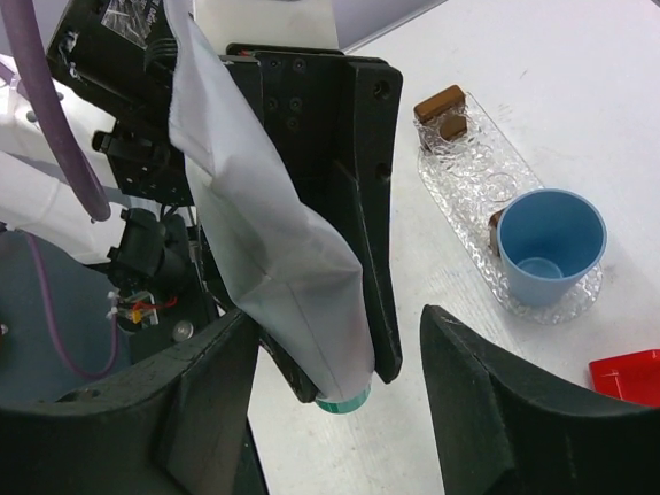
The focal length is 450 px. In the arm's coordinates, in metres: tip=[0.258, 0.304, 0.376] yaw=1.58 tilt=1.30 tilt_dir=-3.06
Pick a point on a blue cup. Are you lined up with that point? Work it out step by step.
Blue cup: pixel (550, 248)
Spot straight below the gripper: (337, 314)
Error right in the picture ≈ 0.136 m
Error up in the picture ≈ 0.163 m
Picture right, in the arm's axes = (cos(yaw), sin(yaw)) = (cos(1.58), sin(1.58)) = (-0.009, 1.000)
Picture up, in the arm's axes = (-sin(yaw), cos(yaw)) = (-1.000, -0.009)
Move = error right × picture right + error up × picture up = 0.136 × (-0.009, 1.000) + 0.163 × (-1.000, -0.009) = (-0.164, 0.135) m
New position = tip + move = (0.258, 0.304) + (-0.164, 0.135) = (0.094, 0.439) m
Length of the move = √((-0.164)² + 0.135²) = 0.212 m
Lined up (within 0.02 m)? 0.212 ≥ 0.02, so no
